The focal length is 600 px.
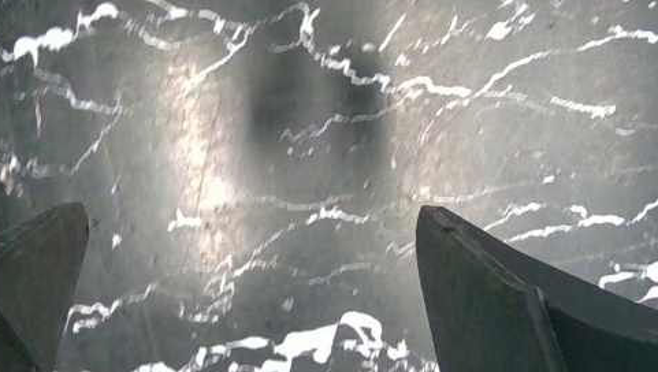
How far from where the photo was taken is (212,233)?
27.7 centimetres

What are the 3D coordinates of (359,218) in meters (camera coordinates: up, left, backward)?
(-0.014, -0.013, -0.275)

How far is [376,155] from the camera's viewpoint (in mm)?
267

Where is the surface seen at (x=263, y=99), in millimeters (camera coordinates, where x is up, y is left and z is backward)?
(39, 30, -261)

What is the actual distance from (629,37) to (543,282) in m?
0.20

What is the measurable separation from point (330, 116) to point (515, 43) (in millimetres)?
84

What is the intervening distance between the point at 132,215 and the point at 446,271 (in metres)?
0.19

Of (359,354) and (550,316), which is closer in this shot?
(550,316)

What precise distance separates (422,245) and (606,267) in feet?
0.56

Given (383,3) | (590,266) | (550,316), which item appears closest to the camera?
(550,316)

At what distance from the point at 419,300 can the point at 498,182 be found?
66mm

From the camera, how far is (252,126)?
0.26 metres

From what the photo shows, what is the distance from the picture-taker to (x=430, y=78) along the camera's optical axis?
259mm

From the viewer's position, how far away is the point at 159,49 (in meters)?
0.26

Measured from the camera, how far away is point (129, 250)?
0.28 meters

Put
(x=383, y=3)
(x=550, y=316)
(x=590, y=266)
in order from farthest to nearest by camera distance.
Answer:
(x=590, y=266)
(x=383, y=3)
(x=550, y=316)

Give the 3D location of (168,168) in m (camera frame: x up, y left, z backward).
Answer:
(0.008, 0.074, -0.269)

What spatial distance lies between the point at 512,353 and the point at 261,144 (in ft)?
0.61

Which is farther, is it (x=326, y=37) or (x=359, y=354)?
(x=359, y=354)

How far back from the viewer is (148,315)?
0.943 feet

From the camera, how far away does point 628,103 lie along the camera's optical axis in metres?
0.26

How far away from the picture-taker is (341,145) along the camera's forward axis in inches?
10.47

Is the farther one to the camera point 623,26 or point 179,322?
point 179,322
